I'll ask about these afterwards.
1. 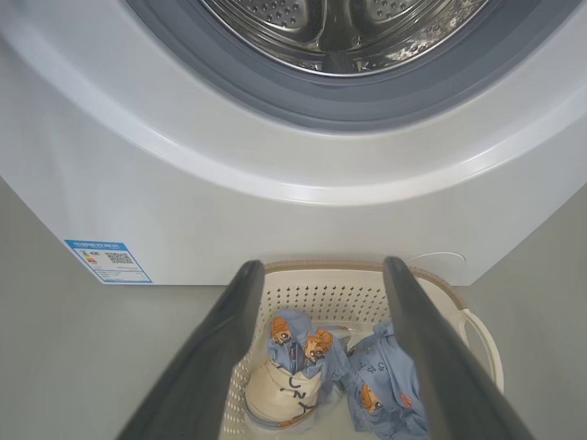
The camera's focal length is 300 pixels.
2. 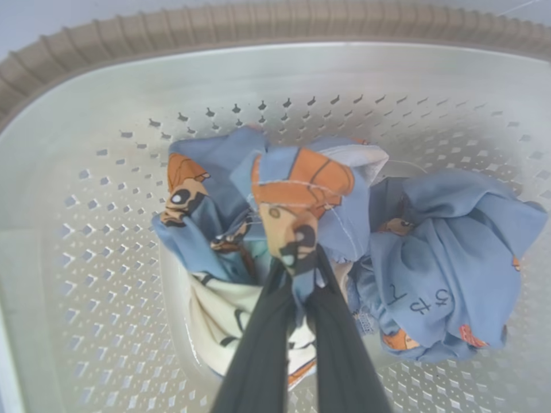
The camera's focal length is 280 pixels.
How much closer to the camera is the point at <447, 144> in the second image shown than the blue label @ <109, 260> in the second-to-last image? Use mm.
236
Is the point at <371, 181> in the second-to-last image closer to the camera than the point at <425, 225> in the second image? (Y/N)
N.
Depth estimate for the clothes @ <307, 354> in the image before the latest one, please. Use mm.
341
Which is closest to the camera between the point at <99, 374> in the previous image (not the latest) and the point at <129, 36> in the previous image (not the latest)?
point at <129, 36> in the previous image (not the latest)
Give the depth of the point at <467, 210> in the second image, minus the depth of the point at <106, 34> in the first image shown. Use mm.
-61
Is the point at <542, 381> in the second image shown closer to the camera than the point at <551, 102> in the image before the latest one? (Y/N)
Y.
